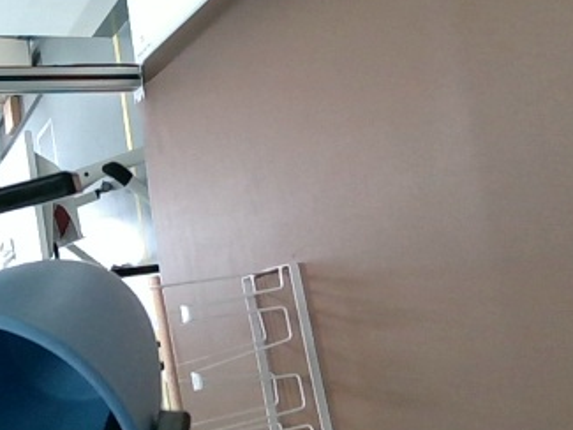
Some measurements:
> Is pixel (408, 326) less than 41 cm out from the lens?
No.
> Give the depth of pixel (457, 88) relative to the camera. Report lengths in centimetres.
65.0 cm.
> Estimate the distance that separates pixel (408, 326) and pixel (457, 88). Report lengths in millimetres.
251 mm.
